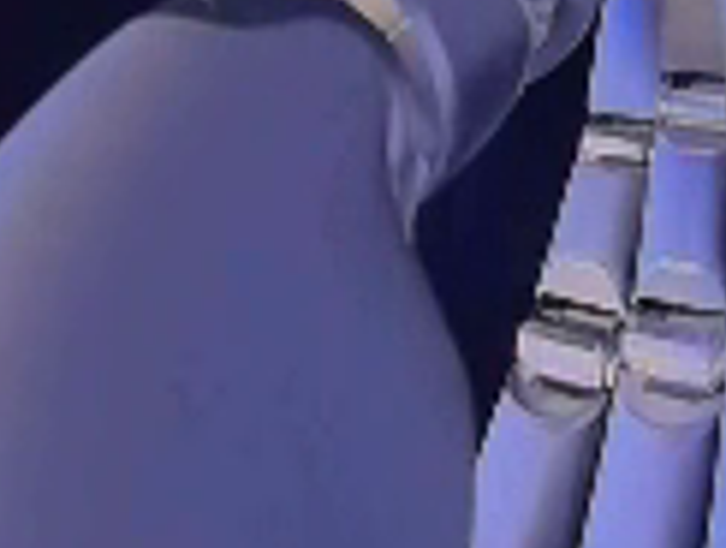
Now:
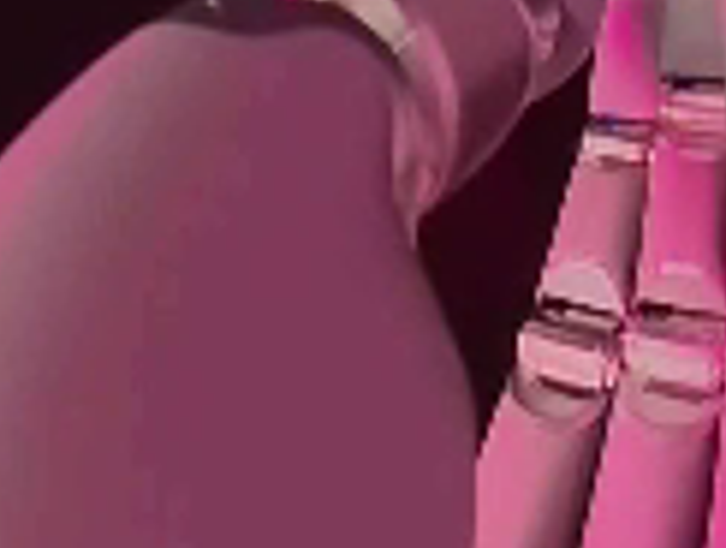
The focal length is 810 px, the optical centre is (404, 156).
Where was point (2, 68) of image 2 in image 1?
[10, 48]
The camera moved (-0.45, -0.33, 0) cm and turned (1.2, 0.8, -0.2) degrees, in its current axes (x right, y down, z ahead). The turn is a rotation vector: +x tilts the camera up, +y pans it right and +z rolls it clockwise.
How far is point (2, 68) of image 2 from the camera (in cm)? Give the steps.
In image 1: (10, 48)
Lens distortion: too large to triangulate
Depth ≈ 89.5 cm
